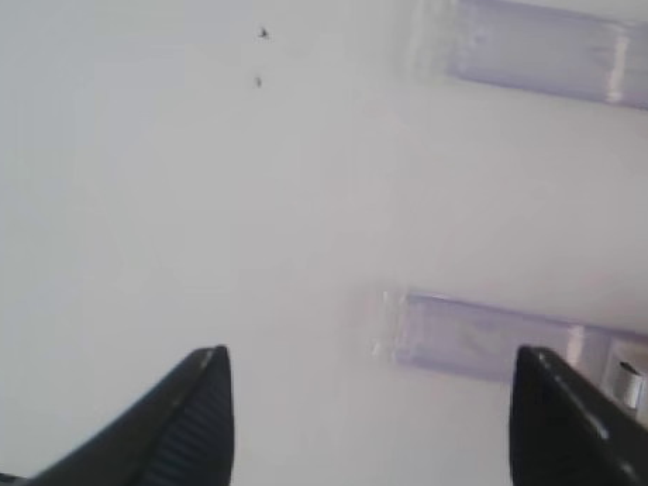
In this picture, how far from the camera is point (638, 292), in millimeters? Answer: Its depth is about 293mm.
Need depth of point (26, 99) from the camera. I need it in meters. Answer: Maybe 0.310m.
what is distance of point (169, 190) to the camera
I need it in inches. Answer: Close to 12.2in.
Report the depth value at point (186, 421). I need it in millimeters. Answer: 95mm.
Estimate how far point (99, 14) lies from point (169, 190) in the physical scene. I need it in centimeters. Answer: I get 8.0cm.
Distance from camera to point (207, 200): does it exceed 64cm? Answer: No
